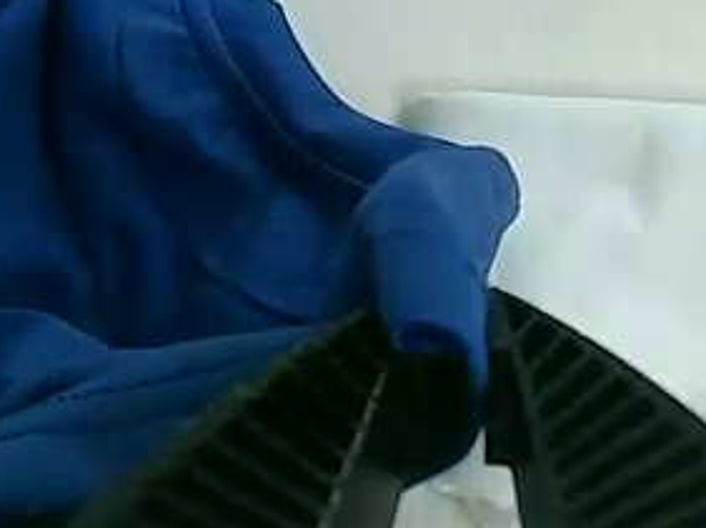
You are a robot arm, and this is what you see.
I'd like the distance from the camera to the point at (511, 321). Give it in centimetres. A rough figure will do. ~13 centimetres
What's the length of the vector from the point at (632, 63) to the point at (441, 306) (centimetres)? A rough figure will do. ~22 centimetres
Compare the depth of the point at (324, 364) and the point at (632, 63). Which is farther? the point at (632, 63)
Estimate how far from the lens the point at (494, 384) is. Give it in centimetres. A rough figure will do. ~13 centimetres
Report the depth value at the point at (326, 43). Give it in centimetres. A rough figure will do. ~32 centimetres
Out of the point at (441, 306) and the point at (111, 86), which one is the farther away? the point at (111, 86)
